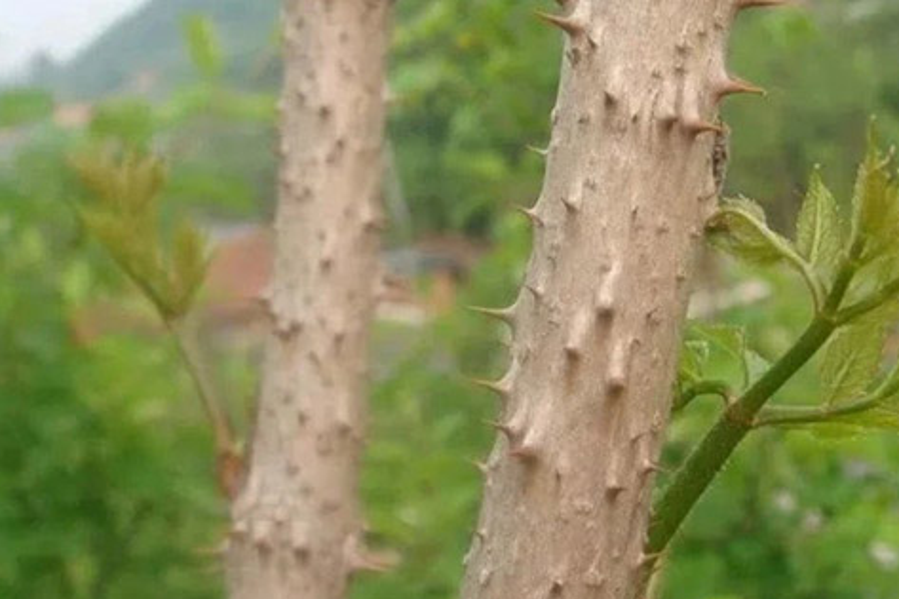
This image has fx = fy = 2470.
Question: Along the viewing direction, how far away is the leaf stem at <730, 434> (meters)? Round it.
Answer: 0.42

Question: Is the leaf cluster at <873, 299> more distant from the camera than 0.2 meters? Reply YES or NO.
Answer: YES

Question: Find the distance between the surface at <533, 343> and the camera. In meters, please. Round it.
Answer: 0.42

Question: How far into the scene is the surface at <639, 326>, counting from the camera (meters)? Round it.
Answer: 0.42

Question: What's the distance from my viewpoint to the surface at <622, 546> (meters)? Round it.
Answer: 0.42

